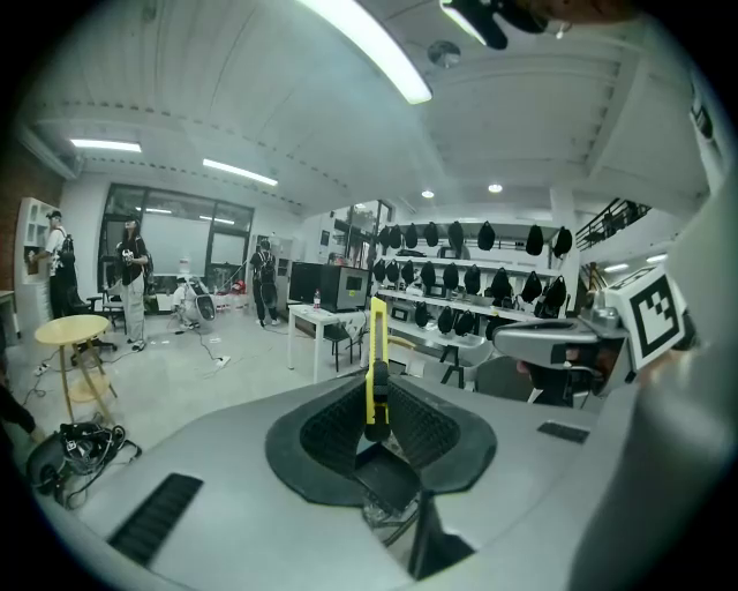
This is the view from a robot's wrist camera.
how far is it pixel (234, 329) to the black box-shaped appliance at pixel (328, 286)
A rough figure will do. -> Looks like 7 feet.
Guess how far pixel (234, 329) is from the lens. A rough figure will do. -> 8 feet or so.
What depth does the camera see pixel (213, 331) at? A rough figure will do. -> Approximately 7 feet.
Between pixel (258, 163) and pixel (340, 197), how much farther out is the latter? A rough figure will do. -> Pixel (340, 197) is 4 feet farther back.
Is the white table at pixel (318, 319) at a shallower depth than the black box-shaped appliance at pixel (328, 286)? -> Yes
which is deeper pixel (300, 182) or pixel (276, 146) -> Pixel (300, 182) lies farther out.
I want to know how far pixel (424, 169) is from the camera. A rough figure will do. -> Roughly 7 feet.
